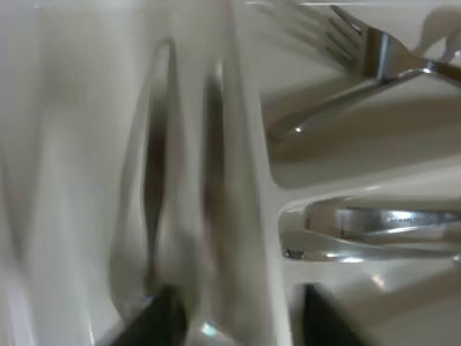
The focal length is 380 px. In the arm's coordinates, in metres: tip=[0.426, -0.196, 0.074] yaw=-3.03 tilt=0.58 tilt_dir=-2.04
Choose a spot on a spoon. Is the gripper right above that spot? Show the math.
Spoon: pixel (338, 220)
Spot straight below the gripper: (178, 248)
Offset right in the picture ~ 0.084 m
Offset up in the picture ~ 0.011 m
Picture right, in the arm's axes = (cos(yaw), sin(yaw)) = (cos(-3.03), sin(-3.03)) = (-0.994, -0.111)
Picture up, in the arm's axes = (-sin(yaw), cos(yaw)) = (0.111, -0.994)
Move = offset right * picture right + offset up * picture up = 0.084 * (-0.994, -0.111) + 0.011 * (0.111, -0.994) = (-0.082, -0.020) m
New position = tip + move = (0.426, -0.196) + (-0.082, -0.020) = (0.344, -0.216) m
Distance to move = sqrt((-0.082)**2 + (-0.020)**2) = 0.084 m
Lined up (within 0.02 m)? 0.084 >= 0.02, so no
